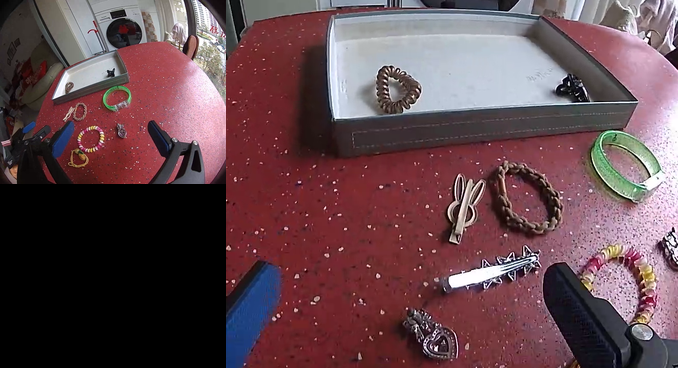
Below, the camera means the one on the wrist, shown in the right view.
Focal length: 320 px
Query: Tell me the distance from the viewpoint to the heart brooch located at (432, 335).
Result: Roughly 14.7 centimetres.
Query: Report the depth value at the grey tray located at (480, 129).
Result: It's about 23.5 centimetres away.
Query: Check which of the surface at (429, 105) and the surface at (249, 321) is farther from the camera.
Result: It would be the surface at (429, 105).
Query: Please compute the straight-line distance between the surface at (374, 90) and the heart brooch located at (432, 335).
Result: Somewhere around 21.5 centimetres.
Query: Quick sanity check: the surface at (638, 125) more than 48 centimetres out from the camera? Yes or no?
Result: No.
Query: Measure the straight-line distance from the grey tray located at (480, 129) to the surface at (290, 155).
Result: My estimate is 14.6 centimetres.
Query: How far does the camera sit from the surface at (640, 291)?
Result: Roughly 18.1 centimetres.
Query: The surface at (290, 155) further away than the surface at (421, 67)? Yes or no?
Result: No.
